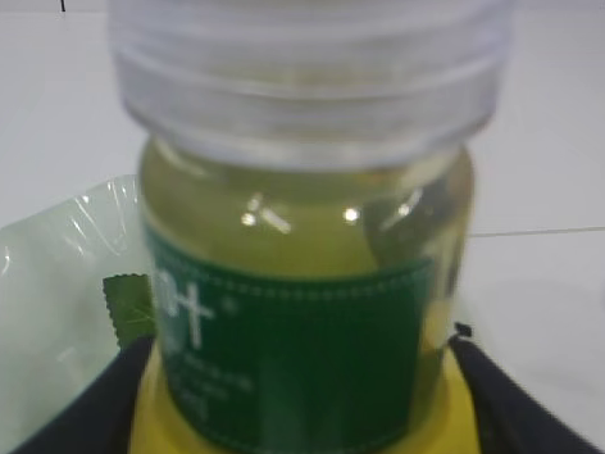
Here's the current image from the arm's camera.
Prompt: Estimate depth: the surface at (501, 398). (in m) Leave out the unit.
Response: 0.094

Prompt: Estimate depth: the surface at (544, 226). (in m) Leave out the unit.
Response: 0.426

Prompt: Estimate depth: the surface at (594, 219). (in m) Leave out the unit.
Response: 0.435

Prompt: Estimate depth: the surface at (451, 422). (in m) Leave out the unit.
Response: 0.098

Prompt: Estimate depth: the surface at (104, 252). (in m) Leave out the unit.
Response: 0.324

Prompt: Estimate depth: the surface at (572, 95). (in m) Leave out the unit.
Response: 0.643

